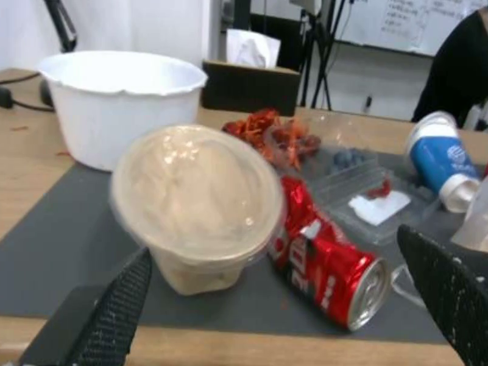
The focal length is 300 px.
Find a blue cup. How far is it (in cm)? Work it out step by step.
Pixel: (440, 159)
Endpoints: (418, 175), (466, 154)
Apparent size = sqrt((466 - 418)**2 + (175 - 154)**2) = 52 px
Physical size ~ 8.0 cm
Depth = focal length * physical size / apparent size = 300 * 8.0 / 52 = 46.2 cm
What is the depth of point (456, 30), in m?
1.591
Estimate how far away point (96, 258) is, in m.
0.279
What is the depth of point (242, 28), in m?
0.868
